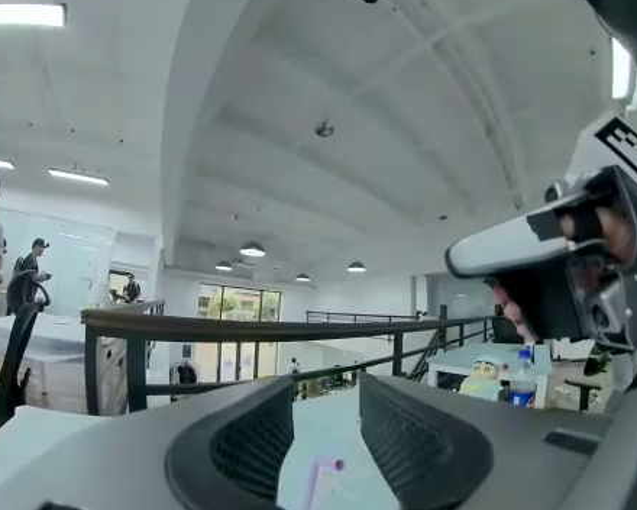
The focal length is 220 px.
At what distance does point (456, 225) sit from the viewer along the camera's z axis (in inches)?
193.07

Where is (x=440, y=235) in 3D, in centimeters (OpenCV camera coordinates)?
(312.5, -54.7, 514.6)

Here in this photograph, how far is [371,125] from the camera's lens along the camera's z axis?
277.6 cm

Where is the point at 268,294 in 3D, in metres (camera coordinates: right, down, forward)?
(-1.662, 1.303, 7.064)

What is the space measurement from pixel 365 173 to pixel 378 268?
10.516 feet

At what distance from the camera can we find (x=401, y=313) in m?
5.60

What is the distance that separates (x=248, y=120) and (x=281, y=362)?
748.3 centimetres

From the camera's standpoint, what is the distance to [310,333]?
0.96 meters

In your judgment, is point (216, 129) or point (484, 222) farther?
point (484, 222)

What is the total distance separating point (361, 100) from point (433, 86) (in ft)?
2.86

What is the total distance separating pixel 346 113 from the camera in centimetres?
263.1

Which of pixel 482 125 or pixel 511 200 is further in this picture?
pixel 511 200

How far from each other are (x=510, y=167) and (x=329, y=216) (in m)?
4.00

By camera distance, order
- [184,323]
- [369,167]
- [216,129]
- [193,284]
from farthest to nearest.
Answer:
[193,284] > [369,167] > [216,129] > [184,323]

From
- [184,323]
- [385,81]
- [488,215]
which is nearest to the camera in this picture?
[184,323]

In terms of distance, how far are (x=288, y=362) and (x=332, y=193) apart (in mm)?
6220

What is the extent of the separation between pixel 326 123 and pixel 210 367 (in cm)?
771.0

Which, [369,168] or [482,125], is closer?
[482,125]

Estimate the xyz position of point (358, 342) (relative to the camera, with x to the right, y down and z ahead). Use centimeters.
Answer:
(128.2, 283.9, 664.0)

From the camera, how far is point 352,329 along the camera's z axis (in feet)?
3.62

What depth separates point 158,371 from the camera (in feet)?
7.83

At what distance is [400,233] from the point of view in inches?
235.78

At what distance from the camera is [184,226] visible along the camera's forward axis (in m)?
5.97
